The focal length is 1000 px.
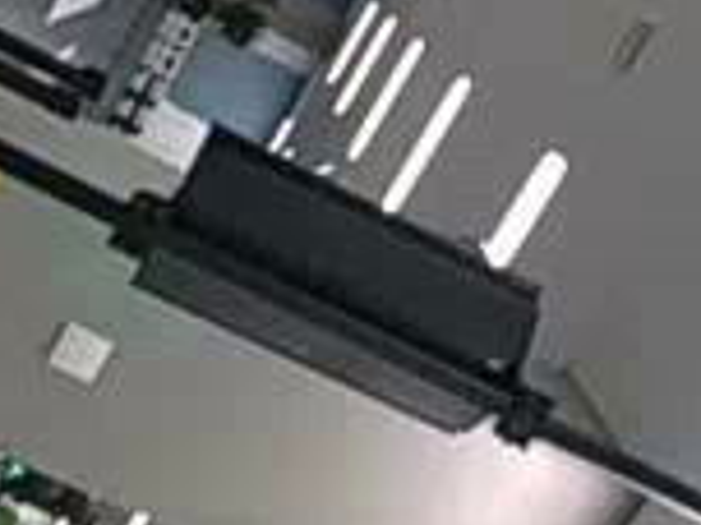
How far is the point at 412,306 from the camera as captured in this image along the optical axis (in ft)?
5.914

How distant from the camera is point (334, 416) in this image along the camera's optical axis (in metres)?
2.583

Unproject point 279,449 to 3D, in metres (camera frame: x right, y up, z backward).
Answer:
(-0.182, -0.469, -2.596)

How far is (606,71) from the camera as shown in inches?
169.98

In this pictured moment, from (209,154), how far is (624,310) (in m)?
1.964

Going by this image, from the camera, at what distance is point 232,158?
1.733m

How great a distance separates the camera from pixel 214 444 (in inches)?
101.49

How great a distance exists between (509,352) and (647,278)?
154.1cm

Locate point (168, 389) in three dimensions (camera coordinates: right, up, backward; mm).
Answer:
(-452, -309, -2523)

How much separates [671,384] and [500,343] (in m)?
1.226

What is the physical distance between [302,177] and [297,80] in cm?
1021.4

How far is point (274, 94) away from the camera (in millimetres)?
11778

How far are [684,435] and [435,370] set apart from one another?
124.4 centimetres

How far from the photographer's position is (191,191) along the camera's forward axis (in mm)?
1702

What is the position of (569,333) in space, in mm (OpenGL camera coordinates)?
(776, -247, -3573)

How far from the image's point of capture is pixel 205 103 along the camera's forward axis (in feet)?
38.477

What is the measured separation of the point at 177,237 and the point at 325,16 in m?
10.333

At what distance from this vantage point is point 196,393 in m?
2.532
